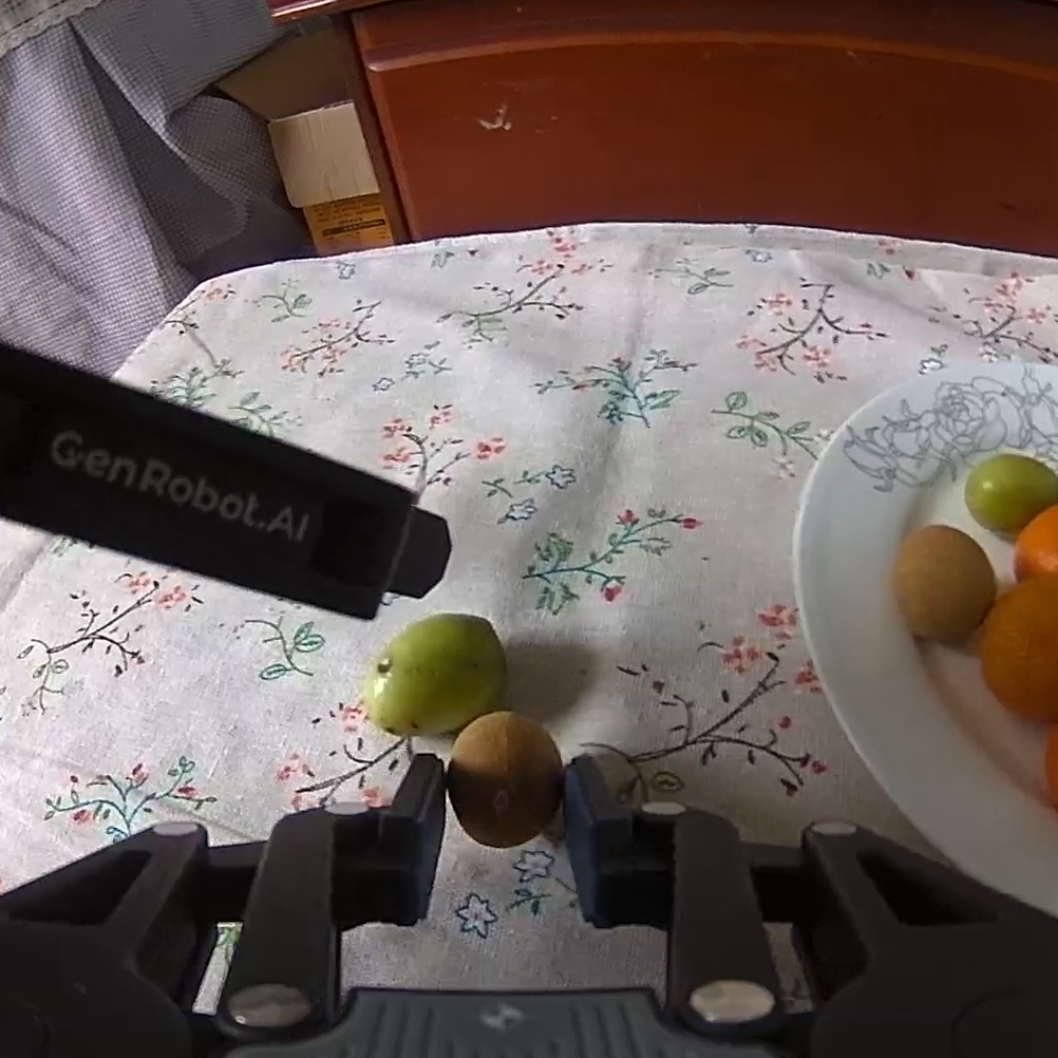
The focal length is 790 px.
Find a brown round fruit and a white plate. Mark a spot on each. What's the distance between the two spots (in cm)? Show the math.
Brown round fruit: pixel (507, 763), depth ≈ 13.6 cm
White plate: pixel (959, 763), depth ≈ 15.5 cm
Offset across the image ≈ 10.4 cm
Depth offset = 15.5 - 13.6 = 1.9 cm
Straight-line distance = √(offset across the image² + depth offset²) = √(10.4² + 1.9²) = 10.6 cm
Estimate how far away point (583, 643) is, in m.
0.211
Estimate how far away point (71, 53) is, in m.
0.381
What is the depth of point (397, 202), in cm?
37.1
